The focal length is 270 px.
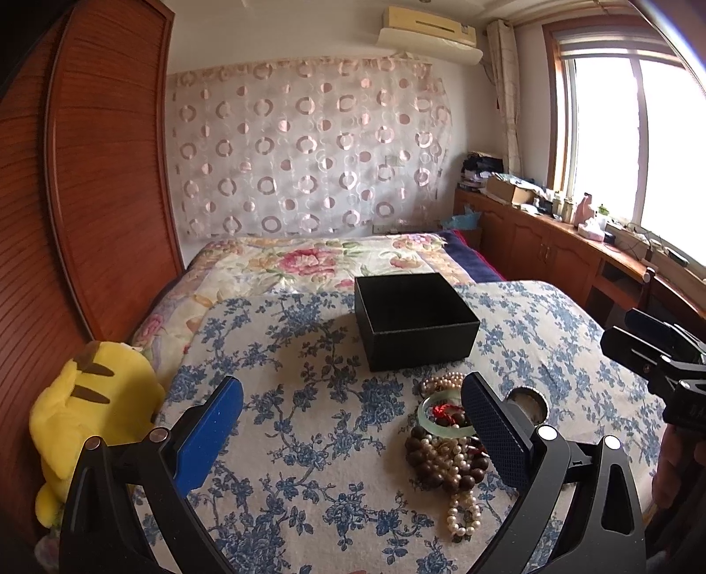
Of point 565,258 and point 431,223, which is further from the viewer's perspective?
point 431,223

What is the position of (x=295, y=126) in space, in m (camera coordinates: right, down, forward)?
(-0.432, -1.314, 1.718)

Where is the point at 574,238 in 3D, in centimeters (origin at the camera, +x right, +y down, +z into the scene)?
(118.5, -33.3, 106.5)

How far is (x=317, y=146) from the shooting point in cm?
183.4

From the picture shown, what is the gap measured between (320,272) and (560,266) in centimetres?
131.8

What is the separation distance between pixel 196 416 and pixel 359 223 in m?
2.249

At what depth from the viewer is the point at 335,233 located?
7.291ft

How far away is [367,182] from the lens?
2.045 meters

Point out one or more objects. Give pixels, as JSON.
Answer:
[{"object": "yellow plush toy", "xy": [93, 424]}, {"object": "wardrobe", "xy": [97, 177]}]

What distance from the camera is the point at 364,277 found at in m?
0.372

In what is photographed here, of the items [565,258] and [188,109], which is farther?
[188,109]

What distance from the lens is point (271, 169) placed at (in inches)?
73.09

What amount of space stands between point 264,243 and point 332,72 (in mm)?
1467

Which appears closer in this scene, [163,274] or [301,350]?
[301,350]

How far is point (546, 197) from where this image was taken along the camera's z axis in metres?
1.459

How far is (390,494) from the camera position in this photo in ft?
0.585

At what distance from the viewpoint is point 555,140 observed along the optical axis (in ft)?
4.293

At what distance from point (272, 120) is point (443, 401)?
7.021ft
